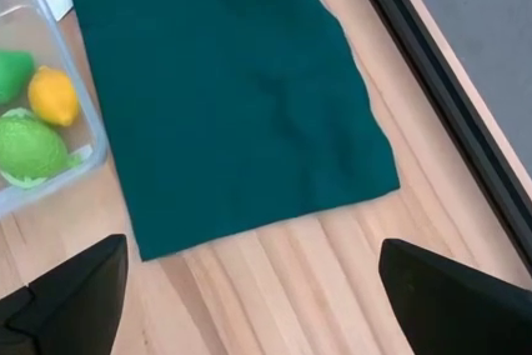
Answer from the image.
Side of the yellow toy near (50, 89) the gripper is on (as seen in the image): right
Carrying the yellow toy near (50, 89) to the dark green cloth near (250, 146) means a horizontal move to the right in the frame.
Looking at the image, the yellow toy near (50, 89) is positioned relative to the dark green cloth near (250, 146) in this vertical direction: up.
